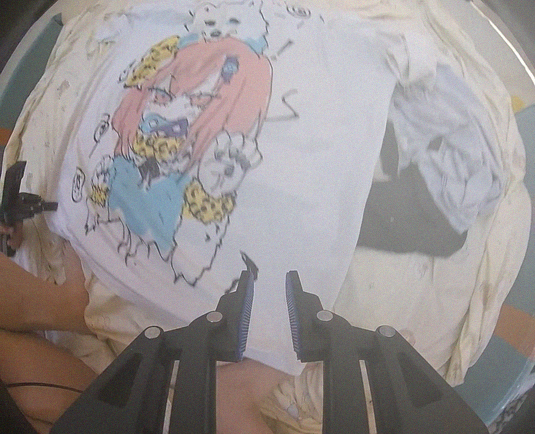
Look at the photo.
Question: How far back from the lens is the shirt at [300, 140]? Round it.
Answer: 23 centimetres

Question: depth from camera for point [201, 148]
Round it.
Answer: 24 centimetres

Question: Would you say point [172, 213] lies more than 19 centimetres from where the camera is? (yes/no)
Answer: yes

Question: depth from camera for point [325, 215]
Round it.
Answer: 23 centimetres

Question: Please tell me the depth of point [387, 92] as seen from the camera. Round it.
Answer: 19 centimetres

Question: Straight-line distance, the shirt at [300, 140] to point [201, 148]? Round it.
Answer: 12 centimetres

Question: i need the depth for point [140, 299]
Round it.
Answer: 25 centimetres

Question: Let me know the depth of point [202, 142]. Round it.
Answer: 24 centimetres

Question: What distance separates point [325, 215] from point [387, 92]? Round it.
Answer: 18 centimetres

